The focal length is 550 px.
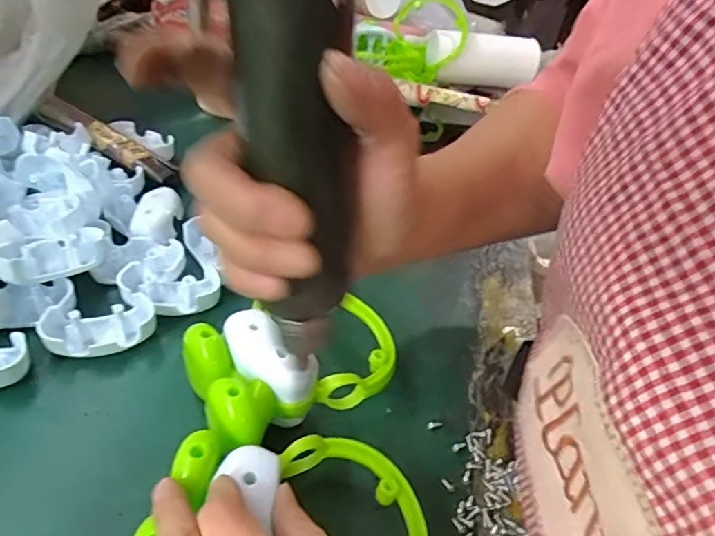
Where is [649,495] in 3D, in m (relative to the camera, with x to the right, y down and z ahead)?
(0.081, 0.064, 0.157)

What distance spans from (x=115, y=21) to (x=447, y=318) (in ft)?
1.728

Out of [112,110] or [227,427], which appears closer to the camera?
[227,427]

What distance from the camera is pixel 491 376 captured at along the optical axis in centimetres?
37.5

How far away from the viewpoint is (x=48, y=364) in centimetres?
32.5

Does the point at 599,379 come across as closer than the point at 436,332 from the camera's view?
Yes

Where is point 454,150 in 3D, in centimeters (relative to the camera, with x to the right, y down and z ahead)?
(5.3, -6.5, 30.6)

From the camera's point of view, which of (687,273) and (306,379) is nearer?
(687,273)

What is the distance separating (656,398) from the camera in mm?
157

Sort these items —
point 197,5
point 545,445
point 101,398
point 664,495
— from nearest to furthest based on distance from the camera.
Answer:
1. point 664,495
2. point 197,5
3. point 545,445
4. point 101,398

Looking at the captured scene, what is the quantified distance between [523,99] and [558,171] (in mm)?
65

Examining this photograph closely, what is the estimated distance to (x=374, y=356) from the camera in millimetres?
340

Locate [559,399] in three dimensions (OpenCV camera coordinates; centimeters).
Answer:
(8.1, 5.3, 22.4)

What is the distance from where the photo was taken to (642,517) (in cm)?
16.1

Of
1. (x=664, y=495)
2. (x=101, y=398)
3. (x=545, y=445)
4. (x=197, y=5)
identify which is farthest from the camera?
(x=101, y=398)

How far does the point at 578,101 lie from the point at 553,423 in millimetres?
149

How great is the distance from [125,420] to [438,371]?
203 mm

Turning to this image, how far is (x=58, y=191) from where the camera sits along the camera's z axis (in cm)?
39.5

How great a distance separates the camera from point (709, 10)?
188 millimetres

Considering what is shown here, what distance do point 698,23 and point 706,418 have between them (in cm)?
13.2

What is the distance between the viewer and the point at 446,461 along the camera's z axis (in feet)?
1.056

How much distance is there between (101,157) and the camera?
0.443m

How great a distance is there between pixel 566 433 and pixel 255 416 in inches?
6.04
